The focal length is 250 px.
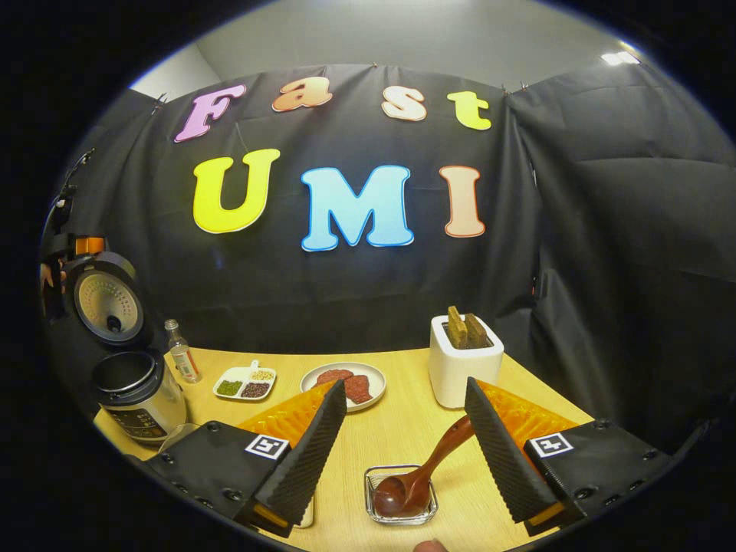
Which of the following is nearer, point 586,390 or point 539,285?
point 586,390

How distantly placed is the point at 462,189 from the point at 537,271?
1.574ft

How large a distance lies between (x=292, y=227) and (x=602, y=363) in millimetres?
1174

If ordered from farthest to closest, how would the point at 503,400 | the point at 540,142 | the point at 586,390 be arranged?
the point at 540,142 > the point at 586,390 > the point at 503,400

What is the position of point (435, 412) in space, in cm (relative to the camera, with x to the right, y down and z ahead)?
(12.4, 31.6, 40.8)

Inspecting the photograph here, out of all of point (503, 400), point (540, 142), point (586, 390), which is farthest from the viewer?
point (540, 142)

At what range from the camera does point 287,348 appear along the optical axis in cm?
80.3

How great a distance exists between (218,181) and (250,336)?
636 millimetres

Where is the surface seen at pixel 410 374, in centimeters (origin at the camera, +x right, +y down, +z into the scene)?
(10.2, 28.9, 57.6)

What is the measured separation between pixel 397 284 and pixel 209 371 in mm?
711

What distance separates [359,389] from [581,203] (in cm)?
95.7

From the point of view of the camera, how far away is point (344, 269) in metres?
0.803

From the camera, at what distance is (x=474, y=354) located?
0.369m

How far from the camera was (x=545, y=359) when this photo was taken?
0.718 m

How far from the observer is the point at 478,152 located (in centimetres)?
81.4

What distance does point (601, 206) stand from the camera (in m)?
0.477

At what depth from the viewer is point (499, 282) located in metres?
0.873

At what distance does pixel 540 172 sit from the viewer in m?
0.725

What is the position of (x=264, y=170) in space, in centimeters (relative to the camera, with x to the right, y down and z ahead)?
(-37.0, -40.6, 71.5)

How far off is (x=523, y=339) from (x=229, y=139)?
4.889ft

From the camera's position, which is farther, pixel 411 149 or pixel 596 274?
pixel 411 149

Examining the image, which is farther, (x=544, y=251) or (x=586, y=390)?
(x=544, y=251)

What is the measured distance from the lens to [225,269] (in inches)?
29.05
